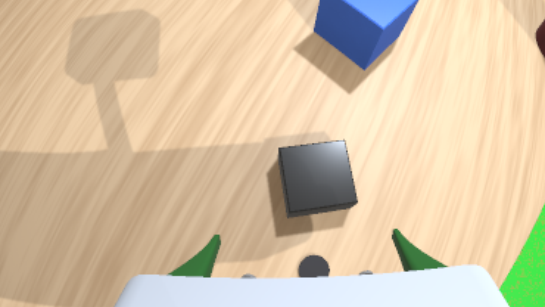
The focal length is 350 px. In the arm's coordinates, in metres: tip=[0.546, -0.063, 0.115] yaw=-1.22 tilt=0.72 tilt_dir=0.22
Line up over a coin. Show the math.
Coin: at (314, 267)
Going straight down, the gripper lands at: (295, 246)
Error right in the image ≈ 0.010 m
Error up in the image ≈ -0.012 m
Image right, in the arm's axes = (cos(yaw), sin(yaw)) = (cos(-1.22), sin(-1.22)) = (0.344, -0.939)
Image up, in the arm's axes = (-sin(yaw), cos(yaw)) = (0.939, 0.344)
Move = error right × image right + error up × image up = 0.010 × (0.344, -0.939) + (-0.012) × (0.939, 0.344) = (-0.008, -0.014) m
Target = tip + move = (0.546, -0.063) + (-0.008, -0.014) = (0.538, -0.077) m
Length of the move = √((-0.008)² + (-0.014)²) = 0.016 m
Lined up before the move (within 0.02 m)? 0.016 < 0.02, so yes
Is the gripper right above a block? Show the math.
Block: at (315, 179)
Going straight down, the gripper lands at: (295, 246)
Error right in the image ≈ 0.010 m
Error up in the image ≈ 0.036 m
Image right, in the arm's axes = (cos(yaw), sin(yaw)) = (cos(-1.22), sin(-1.22)) = (0.344, -0.939)
Image up, in the arm's axes = (-sin(yaw), cos(yaw)) = (0.939, 0.344)
Move = error right × image right + error up × image up = 0.010 × (0.344, -0.939) + 0.036 × (0.939, 0.344) = (0.037, 0.003) m
Target = tip + move = (0.546, -0.063) + (0.037, 0.003) = (0.583, -0.060) m
Length of the move = √(0.037² + 0.003²) = 0.037 m
Lined up (within 0.02 m)? 0.037 ≥ 0.02, so no
